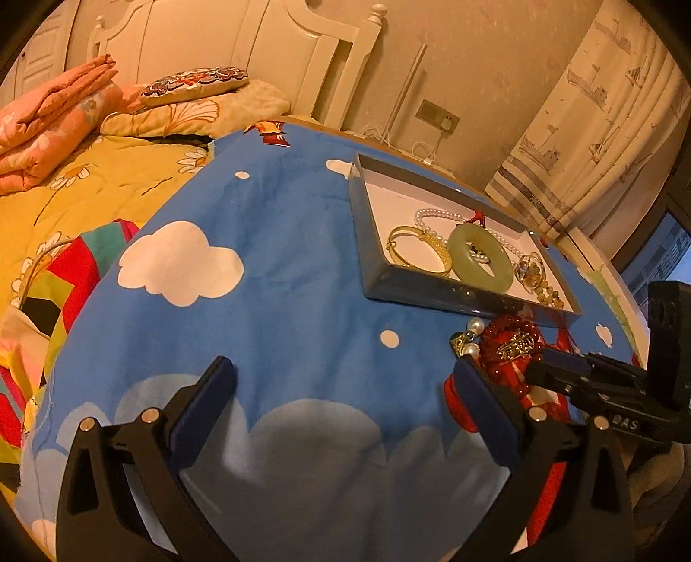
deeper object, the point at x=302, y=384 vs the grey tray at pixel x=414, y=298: the grey tray at pixel x=414, y=298
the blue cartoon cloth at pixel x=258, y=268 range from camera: 157 mm
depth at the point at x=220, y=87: 575 mm
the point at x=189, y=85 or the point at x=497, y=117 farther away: the point at x=497, y=117
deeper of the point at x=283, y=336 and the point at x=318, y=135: the point at x=318, y=135
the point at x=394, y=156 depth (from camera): 375 mm
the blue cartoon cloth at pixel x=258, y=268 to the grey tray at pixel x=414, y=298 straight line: 102 mm
